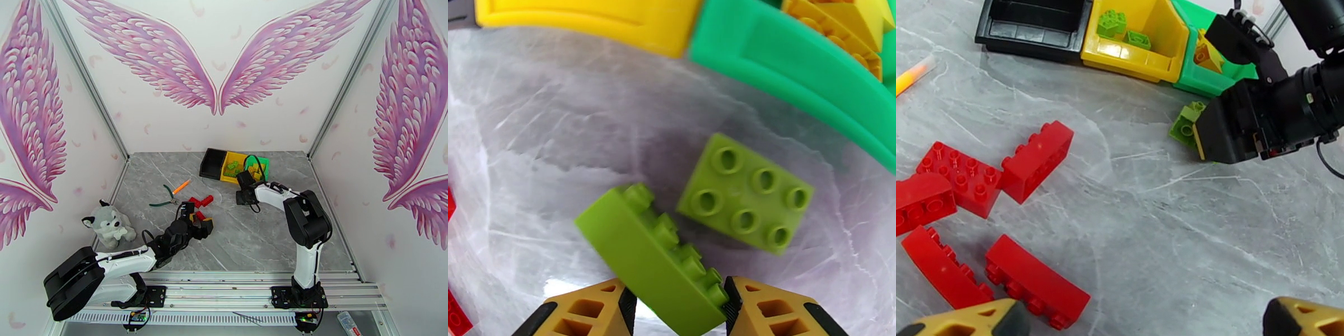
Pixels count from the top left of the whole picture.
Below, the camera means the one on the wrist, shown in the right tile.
What's the sideways correction so the jaws line up with the black bin seen at column 1028, row 37? I need it in centimetres. Roughly is fine. left by 13 centimetres
Would lining up on the yellow bin seen at column 1120, row 59 mean heading right? (Y/N) N
What's the remaining forward stroke to the black bin seen at column 1028, row 37? I need it in centimetres. Roughly is fine. ~26 centimetres
What's the approach distance from the fingertips to the yellow bin seen at column 1120, row 59? I need it in centimetres. Roughly is fine. ~29 centimetres
Up or down, and how much, to bring the fingers in line with the black bin seen at column 1028, row 37 in the wrist camera picture? I need it in centimetres. Roughly is fine. up by 7 centimetres
